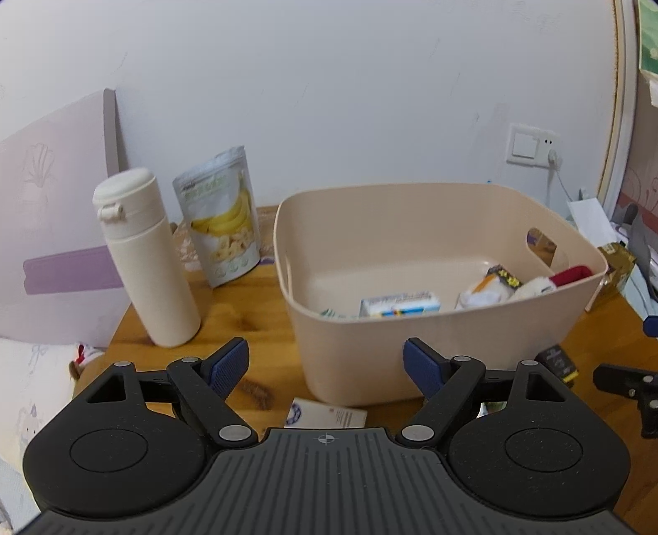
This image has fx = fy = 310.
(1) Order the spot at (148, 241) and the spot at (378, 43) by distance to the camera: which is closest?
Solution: spot at (148, 241)
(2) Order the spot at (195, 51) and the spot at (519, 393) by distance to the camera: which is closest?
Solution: spot at (519, 393)
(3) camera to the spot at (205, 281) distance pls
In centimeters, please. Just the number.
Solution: 39.3
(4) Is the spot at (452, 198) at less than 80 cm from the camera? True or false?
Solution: True.
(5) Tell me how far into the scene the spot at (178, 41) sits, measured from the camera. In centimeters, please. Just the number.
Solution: 38.6
